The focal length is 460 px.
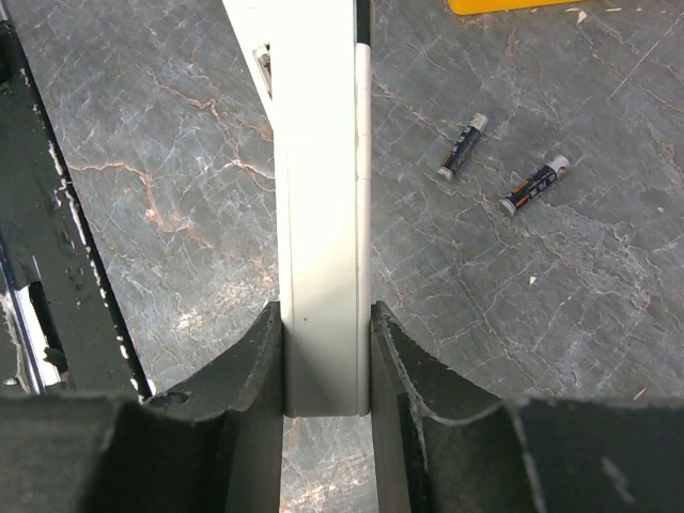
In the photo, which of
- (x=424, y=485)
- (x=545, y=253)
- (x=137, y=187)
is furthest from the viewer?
(x=137, y=187)

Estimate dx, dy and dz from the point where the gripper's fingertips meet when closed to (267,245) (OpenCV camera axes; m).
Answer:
(-0.041, -0.024, 0.129)

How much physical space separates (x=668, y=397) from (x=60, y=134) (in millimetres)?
403

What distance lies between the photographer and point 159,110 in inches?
12.25

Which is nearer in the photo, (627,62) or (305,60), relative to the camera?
(305,60)

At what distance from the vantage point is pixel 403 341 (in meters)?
0.107

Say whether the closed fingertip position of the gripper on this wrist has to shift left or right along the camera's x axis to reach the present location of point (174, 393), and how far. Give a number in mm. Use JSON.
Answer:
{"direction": "left", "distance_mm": 24}

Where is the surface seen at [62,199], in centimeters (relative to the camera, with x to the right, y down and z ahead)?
(-19.1, -3.9, 31.1)

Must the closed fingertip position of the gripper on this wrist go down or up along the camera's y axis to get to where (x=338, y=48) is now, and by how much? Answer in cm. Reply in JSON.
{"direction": "up", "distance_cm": 6.8}

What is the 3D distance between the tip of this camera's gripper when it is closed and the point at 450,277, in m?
0.124

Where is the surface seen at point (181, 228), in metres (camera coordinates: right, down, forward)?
(-0.102, -0.018, 0.291)

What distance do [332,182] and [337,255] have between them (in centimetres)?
1.9

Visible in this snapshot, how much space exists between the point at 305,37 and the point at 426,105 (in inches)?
7.08

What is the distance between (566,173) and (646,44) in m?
0.088

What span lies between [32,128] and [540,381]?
1.217 feet

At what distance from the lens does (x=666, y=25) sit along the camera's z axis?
0.262 metres

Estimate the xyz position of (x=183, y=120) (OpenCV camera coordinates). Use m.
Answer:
(-0.106, -0.091, 0.306)

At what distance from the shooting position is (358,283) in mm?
123

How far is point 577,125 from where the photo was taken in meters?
0.259

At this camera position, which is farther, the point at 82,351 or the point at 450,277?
the point at 82,351

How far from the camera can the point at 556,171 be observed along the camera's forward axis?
0.814ft

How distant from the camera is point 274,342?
108mm

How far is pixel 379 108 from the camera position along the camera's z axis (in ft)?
0.927

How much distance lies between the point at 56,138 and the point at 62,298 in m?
0.118

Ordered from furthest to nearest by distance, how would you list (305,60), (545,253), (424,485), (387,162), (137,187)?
(137,187) > (387,162) > (545,253) > (305,60) > (424,485)

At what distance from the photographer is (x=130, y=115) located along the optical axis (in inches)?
12.38

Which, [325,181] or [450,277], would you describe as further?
[450,277]
